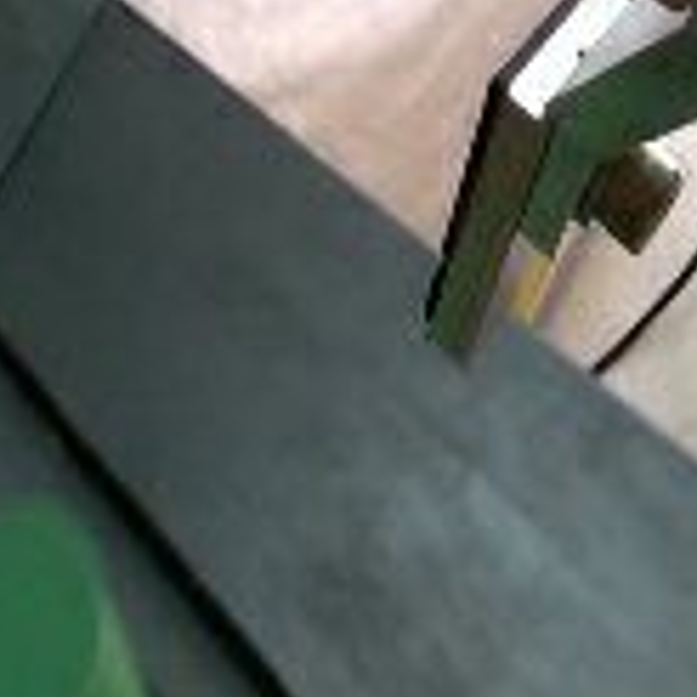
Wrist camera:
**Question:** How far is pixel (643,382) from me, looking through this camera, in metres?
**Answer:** 0.536

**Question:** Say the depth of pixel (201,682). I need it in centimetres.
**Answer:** 33.7

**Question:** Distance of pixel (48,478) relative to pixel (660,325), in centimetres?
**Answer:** 35.0

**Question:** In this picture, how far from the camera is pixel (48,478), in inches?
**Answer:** 14.6

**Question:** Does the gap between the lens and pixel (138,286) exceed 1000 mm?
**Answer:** no

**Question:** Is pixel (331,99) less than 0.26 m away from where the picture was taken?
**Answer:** no

